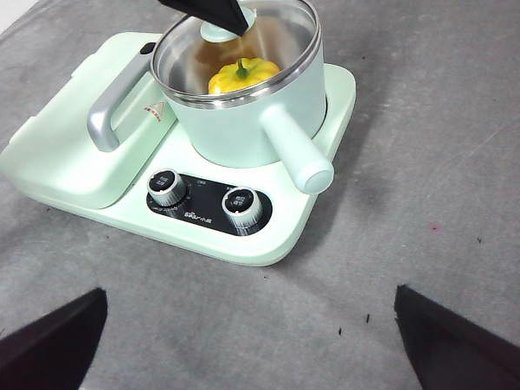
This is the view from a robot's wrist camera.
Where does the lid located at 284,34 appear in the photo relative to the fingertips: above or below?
In the photo, the lid located at 284,34 is above the fingertips.

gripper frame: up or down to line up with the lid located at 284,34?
It's up.

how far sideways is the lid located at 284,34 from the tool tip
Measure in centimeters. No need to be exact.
3cm to the right, approximately.

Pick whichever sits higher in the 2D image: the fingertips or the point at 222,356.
The fingertips are higher in the 2D image.

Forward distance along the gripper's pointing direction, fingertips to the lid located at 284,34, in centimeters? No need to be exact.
32cm from the fingertips.

